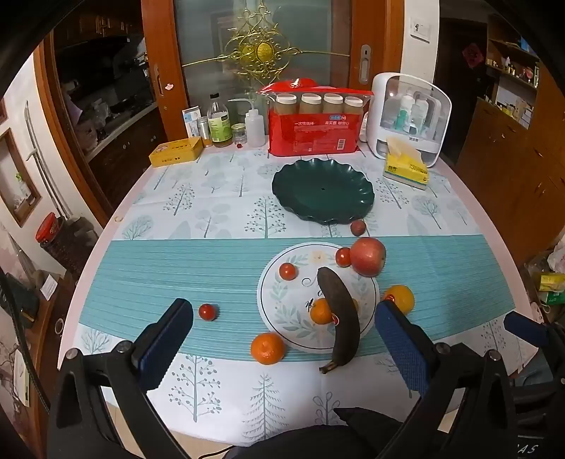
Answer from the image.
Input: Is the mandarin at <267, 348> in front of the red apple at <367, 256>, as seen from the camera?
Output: yep
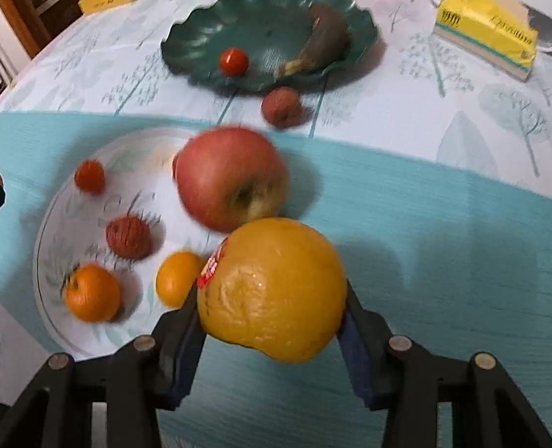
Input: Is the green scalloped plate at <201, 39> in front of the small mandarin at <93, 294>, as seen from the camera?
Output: nope
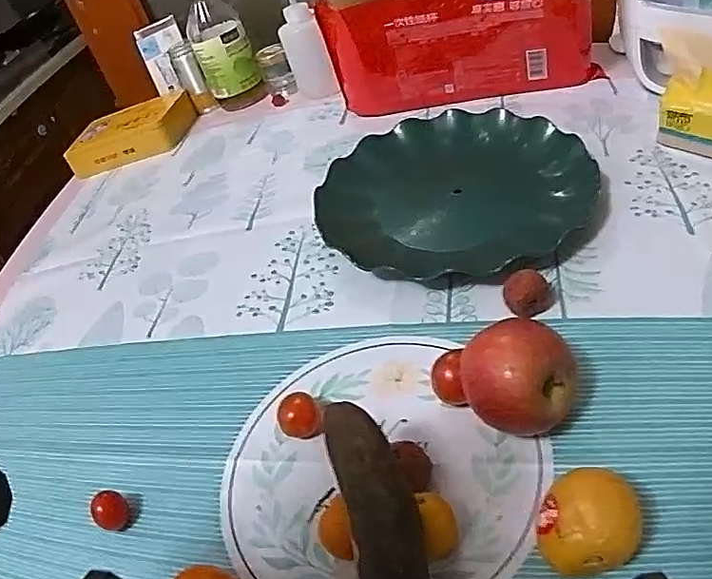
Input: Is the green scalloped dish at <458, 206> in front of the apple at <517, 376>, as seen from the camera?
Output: nope
